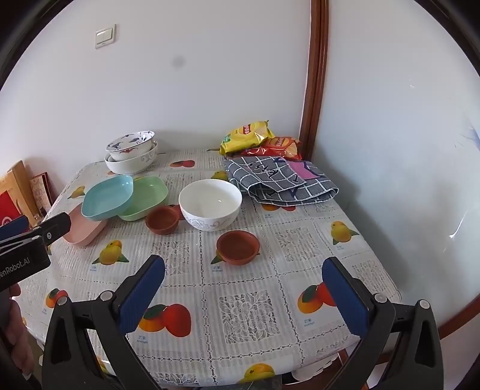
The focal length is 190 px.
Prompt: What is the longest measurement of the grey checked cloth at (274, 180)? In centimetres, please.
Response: 27.2 cm

